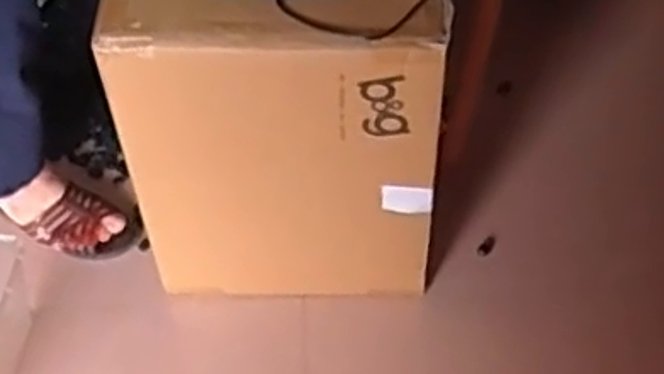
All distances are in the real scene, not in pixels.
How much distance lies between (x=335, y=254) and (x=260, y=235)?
9.5 centimetres

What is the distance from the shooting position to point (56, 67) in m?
1.357

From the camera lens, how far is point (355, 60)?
2.882 ft

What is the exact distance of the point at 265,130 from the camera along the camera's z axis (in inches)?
38.67

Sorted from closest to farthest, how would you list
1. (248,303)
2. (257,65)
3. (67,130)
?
1. (257,65)
2. (248,303)
3. (67,130)

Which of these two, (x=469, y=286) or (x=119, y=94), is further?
(x=469, y=286)

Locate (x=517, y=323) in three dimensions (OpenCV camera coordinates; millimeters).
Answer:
(235, 173, 1246)

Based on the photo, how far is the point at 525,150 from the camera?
1376 mm

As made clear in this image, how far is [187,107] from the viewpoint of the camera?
3.144 ft

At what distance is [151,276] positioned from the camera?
4.063ft

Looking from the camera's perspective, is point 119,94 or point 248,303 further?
point 248,303

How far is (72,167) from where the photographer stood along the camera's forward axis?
135.6 centimetres

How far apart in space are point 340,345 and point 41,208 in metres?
0.441

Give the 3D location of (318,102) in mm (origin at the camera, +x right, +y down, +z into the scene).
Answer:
(-13, -82, 930)

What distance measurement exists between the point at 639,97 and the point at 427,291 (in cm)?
45.7

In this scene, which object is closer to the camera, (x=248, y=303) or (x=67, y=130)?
(x=248, y=303)

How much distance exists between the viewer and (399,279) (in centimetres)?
119.1

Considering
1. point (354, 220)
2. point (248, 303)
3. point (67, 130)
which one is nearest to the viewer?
point (354, 220)

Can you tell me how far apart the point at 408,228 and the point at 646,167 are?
0.450 m

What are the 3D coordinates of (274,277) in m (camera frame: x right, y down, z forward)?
(-0.074, 0.115, 1.219)

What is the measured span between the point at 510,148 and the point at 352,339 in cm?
37.9

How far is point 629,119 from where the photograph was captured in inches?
55.09

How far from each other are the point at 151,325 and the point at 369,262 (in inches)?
11.23
